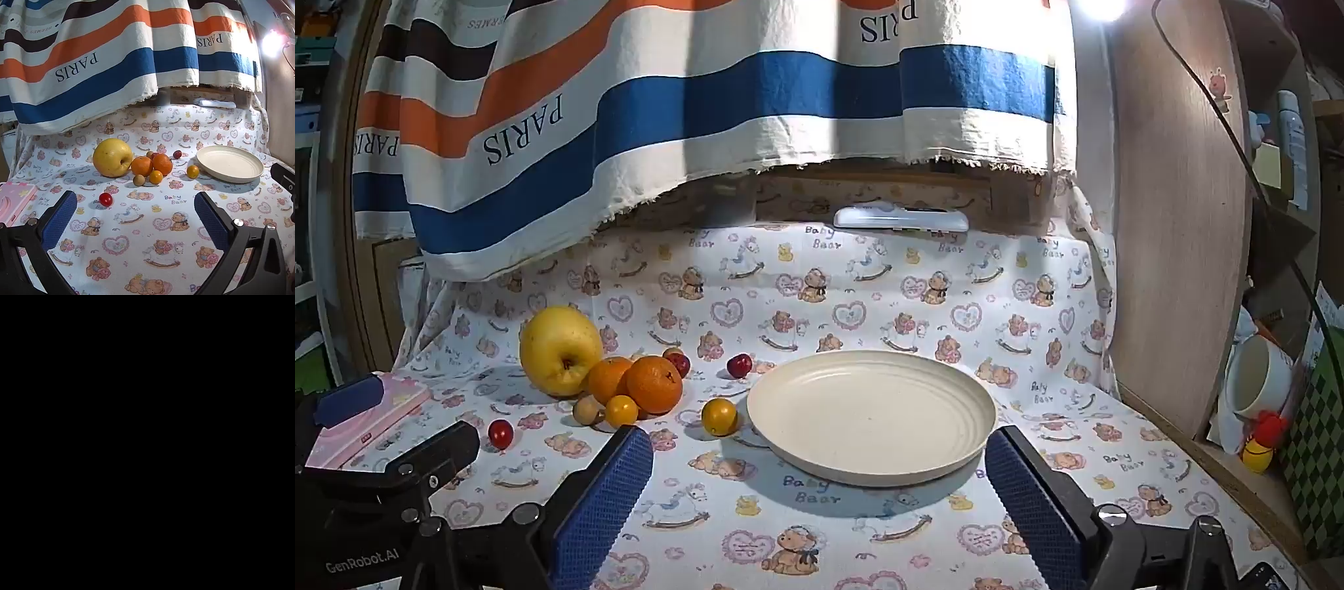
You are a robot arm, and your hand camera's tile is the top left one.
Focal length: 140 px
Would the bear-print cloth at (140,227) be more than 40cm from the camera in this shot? No.
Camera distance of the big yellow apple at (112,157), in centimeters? About 27.2cm.
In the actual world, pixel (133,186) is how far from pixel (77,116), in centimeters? About 21.7cm.
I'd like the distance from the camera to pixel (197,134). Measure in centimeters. About 42.9cm.
